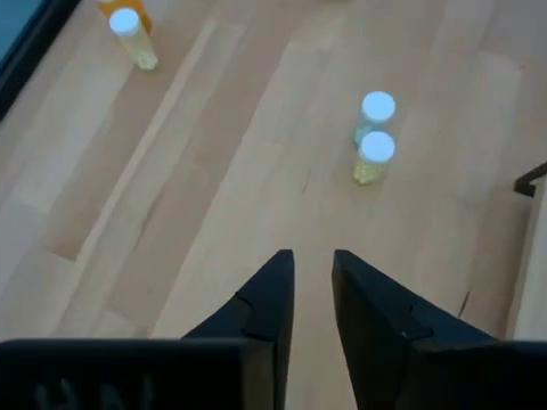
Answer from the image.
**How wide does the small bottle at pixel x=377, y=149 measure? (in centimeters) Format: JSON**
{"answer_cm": 2.4}

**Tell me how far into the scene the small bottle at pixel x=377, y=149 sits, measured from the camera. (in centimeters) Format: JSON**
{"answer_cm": 28.9}

